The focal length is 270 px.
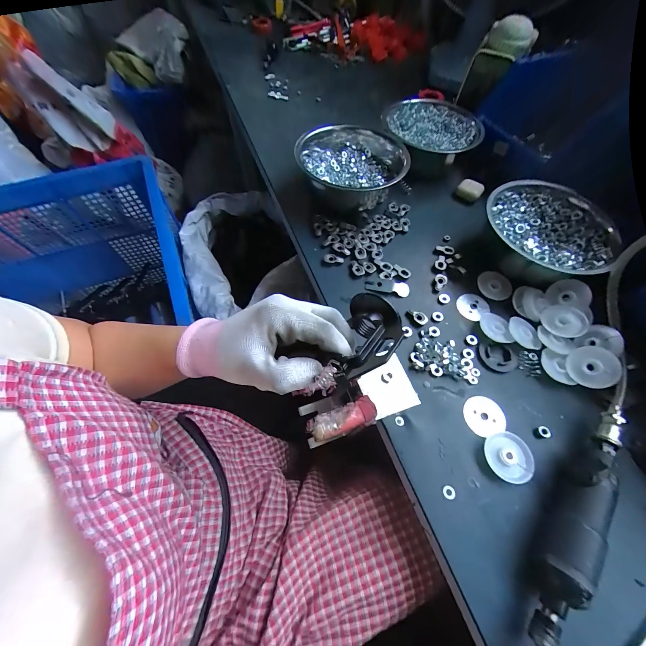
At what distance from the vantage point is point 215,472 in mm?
315

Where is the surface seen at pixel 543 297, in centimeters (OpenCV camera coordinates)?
(30.6, -3.6, 37.8)

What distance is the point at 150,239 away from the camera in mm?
846

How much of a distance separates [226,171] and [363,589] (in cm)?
144.1

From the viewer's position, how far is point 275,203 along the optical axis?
689mm

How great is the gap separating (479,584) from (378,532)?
0.337ft

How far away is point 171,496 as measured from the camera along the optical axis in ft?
0.730

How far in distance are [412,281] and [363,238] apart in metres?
0.104

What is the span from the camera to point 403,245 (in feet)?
1.448

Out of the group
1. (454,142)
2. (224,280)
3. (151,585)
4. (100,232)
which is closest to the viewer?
(151,585)

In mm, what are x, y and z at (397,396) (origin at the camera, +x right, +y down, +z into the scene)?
(89, 88, 326)

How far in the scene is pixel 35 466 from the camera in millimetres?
155

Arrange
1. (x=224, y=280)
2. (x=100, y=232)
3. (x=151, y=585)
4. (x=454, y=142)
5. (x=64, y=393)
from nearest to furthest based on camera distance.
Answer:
(x=151, y=585)
(x=64, y=393)
(x=454, y=142)
(x=224, y=280)
(x=100, y=232)

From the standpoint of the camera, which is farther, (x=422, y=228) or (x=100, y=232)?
(x=100, y=232)

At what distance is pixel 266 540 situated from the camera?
315 millimetres

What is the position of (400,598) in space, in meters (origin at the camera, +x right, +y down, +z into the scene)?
(0.081, 0.290, 0.286)

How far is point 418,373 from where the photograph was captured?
343 mm

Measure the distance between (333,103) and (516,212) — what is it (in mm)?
487

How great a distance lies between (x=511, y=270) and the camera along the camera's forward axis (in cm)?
39.6

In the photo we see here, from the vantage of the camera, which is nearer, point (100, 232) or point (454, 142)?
point (454, 142)

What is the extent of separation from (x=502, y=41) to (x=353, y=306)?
571 mm

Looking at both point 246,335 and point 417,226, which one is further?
point 417,226

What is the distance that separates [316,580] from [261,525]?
0.268 ft
